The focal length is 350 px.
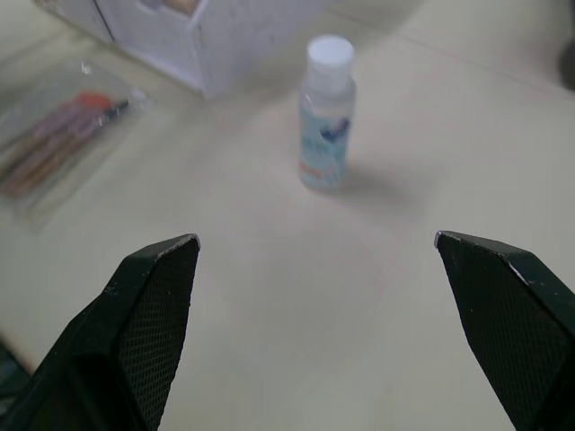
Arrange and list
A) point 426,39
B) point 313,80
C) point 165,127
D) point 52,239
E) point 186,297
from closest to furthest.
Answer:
point 186,297
point 313,80
point 52,239
point 165,127
point 426,39

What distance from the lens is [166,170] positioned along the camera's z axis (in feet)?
0.85

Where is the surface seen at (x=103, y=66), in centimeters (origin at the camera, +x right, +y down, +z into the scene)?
(-17.1, -13.5, 32.3)

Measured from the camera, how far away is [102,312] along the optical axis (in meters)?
0.06

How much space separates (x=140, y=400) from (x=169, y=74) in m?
0.30

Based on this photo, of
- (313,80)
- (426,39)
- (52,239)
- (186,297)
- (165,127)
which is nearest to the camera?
(186,297)

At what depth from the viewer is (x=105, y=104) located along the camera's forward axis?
289mm

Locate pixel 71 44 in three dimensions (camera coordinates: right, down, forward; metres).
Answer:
(-0.214, -0.166, 0.345)

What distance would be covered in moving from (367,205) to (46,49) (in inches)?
13.53

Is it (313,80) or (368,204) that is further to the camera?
(368,204)

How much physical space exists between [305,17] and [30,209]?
0.29 metres

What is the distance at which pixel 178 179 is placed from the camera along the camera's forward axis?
0.838 feet

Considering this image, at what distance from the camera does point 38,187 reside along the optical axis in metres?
0.26

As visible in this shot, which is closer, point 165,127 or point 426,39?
point 165,127

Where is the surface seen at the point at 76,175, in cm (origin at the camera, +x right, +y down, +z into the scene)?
(-15.7, -2.8, 26.0)

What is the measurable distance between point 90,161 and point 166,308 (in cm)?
23.6

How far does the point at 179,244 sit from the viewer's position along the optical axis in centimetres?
8.8

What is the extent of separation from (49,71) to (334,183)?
0.29 m

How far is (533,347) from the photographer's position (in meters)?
0.06

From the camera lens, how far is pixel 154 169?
261mm

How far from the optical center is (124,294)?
0.06 metres

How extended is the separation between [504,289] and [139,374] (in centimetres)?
7.2

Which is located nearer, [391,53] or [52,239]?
[52,239]
